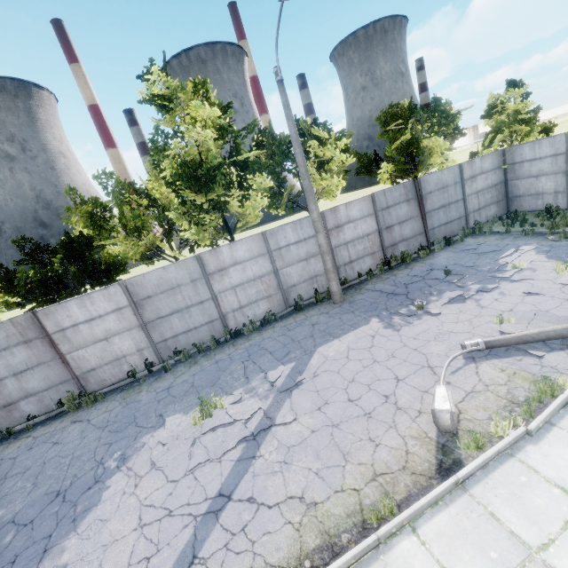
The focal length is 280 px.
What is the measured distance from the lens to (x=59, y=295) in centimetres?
1405

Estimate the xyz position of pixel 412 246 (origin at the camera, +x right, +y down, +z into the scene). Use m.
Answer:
(6.84, -2.01, 15.16)

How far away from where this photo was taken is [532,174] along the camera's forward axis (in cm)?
1534

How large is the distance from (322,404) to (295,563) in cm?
307

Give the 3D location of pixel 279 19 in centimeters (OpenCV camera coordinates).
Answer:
(-15, -800, 860)

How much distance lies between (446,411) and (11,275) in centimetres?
1694

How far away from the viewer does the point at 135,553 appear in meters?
4.82

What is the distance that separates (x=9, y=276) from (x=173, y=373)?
29.6ft

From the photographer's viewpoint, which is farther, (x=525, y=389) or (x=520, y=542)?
(x=525, y=389)

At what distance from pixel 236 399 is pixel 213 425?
913 mm

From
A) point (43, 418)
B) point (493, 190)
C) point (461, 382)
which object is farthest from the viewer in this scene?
point (493, 190)

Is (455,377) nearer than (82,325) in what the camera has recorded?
Yes

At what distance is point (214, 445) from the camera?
660cm

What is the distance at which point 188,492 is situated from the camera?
18.5 ft

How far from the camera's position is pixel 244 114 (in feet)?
245

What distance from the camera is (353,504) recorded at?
14.8 feet

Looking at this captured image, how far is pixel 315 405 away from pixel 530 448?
393 centimetres

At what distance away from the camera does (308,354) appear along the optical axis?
9.05m

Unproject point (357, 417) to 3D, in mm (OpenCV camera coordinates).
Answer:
(1576, 2875, 6113)

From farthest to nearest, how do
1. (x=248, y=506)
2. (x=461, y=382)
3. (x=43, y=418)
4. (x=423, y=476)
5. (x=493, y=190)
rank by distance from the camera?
1. (x=493, y=190)
2. (x=43, y=418)
3. (x=461, y=382)
4. (x=248, y=506)
5. (x=423, y=476)

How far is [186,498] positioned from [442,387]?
214 inches

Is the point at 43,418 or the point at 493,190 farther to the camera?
the point at 493,190

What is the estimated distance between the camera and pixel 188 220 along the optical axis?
458 inches
